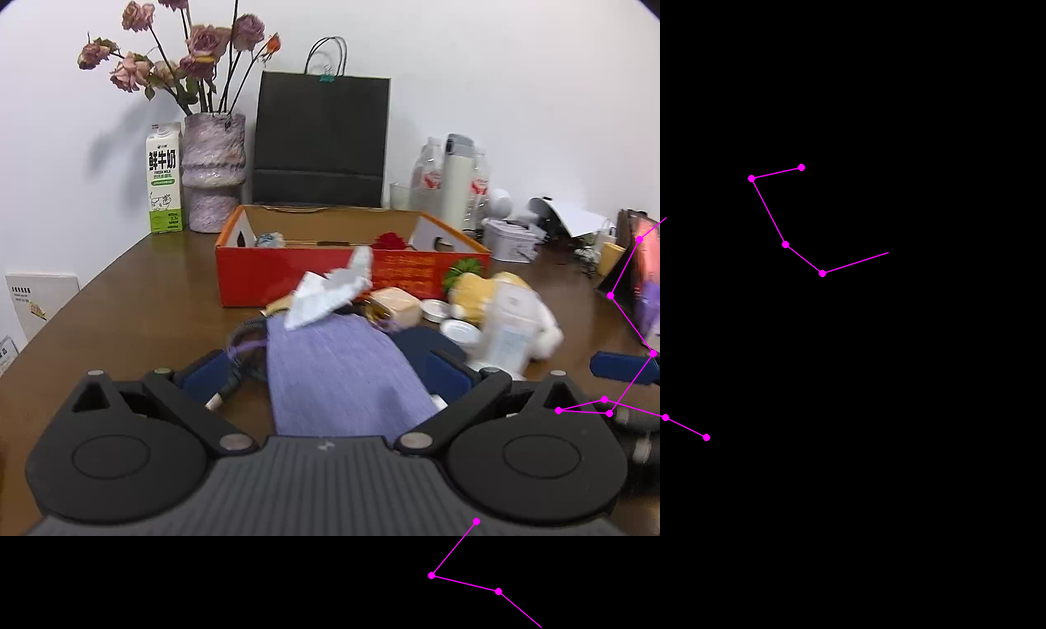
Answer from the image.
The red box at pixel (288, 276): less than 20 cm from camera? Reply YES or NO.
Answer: NO.
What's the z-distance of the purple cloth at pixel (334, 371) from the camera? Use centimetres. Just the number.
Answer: 19.9
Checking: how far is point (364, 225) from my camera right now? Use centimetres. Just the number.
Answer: 53.8
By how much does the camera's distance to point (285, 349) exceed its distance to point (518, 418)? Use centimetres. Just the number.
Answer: 16.0
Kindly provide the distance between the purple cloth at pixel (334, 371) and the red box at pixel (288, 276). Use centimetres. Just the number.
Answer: 14.1
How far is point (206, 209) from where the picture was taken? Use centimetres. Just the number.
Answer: 56.3
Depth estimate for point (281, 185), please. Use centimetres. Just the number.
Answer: 56.3
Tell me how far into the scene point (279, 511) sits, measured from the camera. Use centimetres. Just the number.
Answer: 3.9
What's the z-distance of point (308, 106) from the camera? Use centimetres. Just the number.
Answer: 51.6
